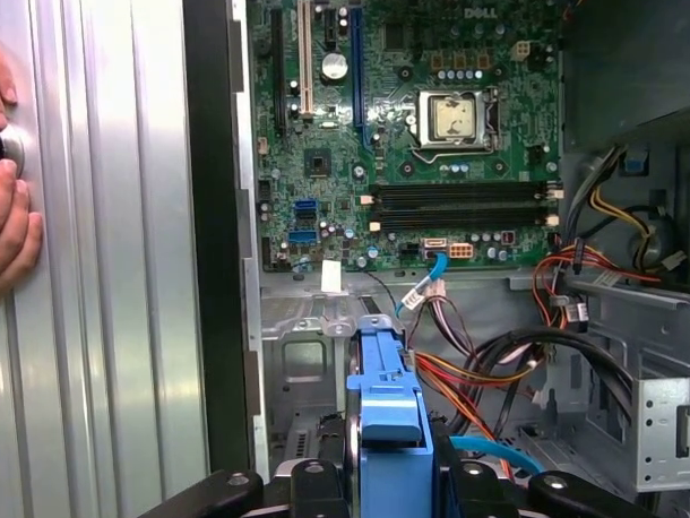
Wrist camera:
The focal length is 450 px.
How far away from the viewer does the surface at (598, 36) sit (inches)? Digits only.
12.6
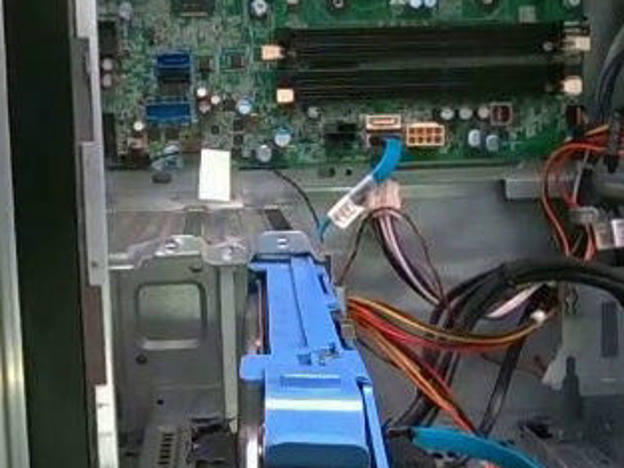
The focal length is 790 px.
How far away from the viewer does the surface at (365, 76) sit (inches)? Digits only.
15.3
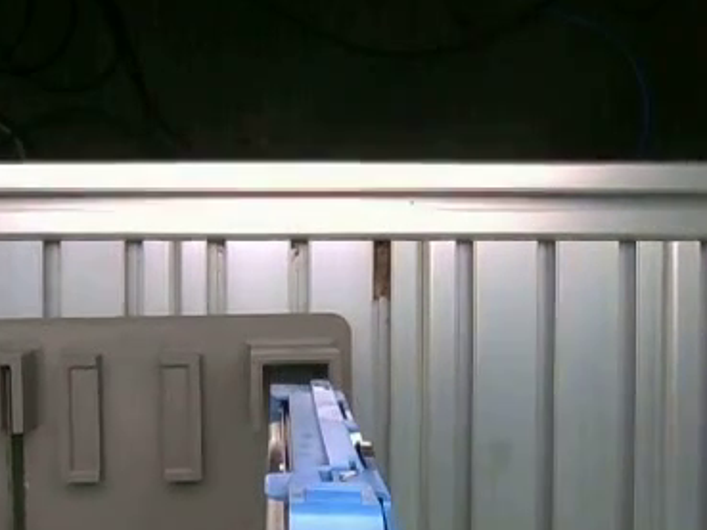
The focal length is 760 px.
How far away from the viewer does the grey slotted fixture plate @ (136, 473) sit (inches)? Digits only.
13.5
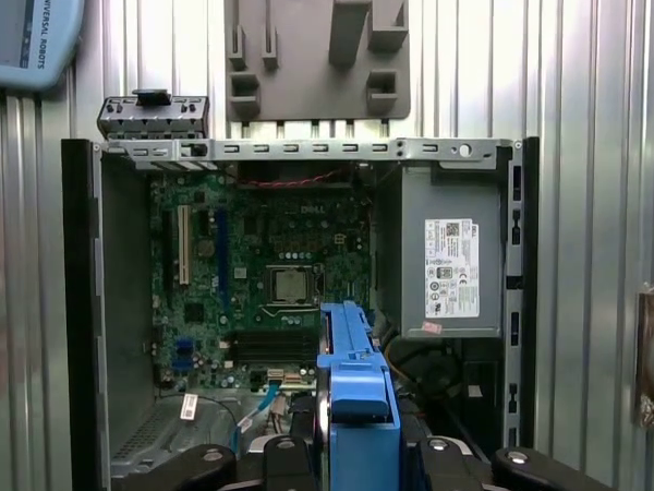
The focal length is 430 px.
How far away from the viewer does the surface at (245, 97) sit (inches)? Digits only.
17.5
